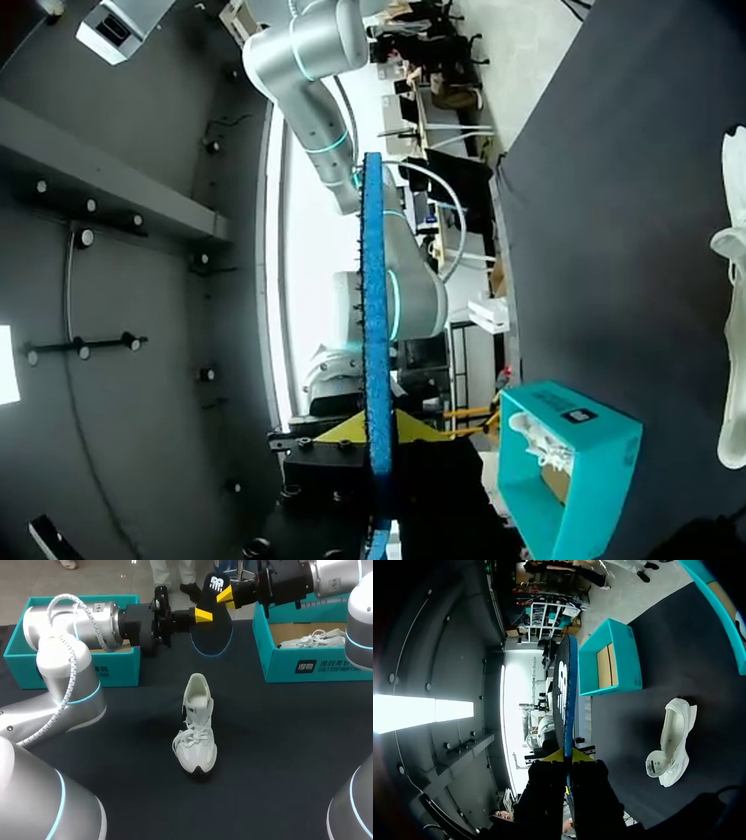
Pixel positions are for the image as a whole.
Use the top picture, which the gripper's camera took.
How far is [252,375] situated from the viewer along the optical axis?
2.958 meters

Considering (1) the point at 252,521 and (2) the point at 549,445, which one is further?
(1) the point at 252,521

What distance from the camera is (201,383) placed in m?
2.648

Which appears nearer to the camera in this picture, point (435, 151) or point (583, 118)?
point (583, 118)

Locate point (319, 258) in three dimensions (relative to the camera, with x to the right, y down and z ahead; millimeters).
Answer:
(-614, -255, 3294)

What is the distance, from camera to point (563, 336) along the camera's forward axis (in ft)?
1.776

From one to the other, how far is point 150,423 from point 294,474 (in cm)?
280.1

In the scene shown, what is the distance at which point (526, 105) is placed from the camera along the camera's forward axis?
1.732 meters

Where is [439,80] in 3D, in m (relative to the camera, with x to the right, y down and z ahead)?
(0.687, -2.208, 2.561)

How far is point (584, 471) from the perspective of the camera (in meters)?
0.248

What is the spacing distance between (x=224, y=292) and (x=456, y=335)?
2652 millimetres

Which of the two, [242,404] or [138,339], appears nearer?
[138,339]

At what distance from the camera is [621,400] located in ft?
1.038

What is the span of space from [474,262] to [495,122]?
1.537 m

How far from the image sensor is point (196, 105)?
2.564 meters

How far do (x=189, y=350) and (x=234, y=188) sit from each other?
1.965 meters

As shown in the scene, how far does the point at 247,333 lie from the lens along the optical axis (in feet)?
9.872
